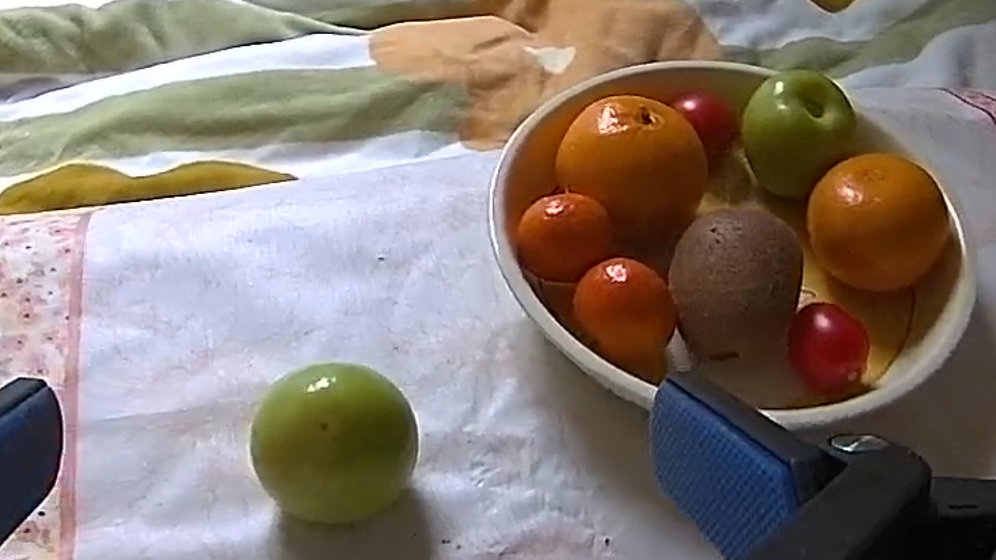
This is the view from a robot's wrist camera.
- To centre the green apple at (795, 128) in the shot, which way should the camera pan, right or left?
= right
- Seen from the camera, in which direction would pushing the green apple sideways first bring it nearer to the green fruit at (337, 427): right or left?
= left
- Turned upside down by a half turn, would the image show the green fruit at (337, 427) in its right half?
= yes
